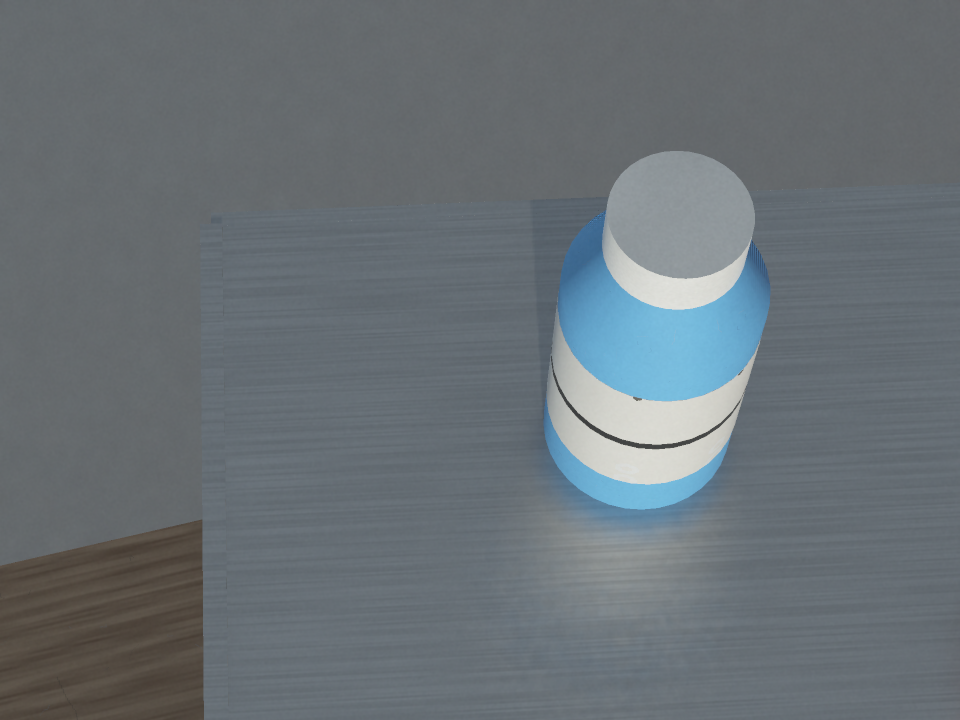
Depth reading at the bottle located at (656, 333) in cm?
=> 46.0
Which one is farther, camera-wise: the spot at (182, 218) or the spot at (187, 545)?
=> spot at (182, 218)
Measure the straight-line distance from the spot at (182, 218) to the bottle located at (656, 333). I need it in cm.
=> 140.3
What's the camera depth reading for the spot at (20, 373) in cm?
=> 176.2
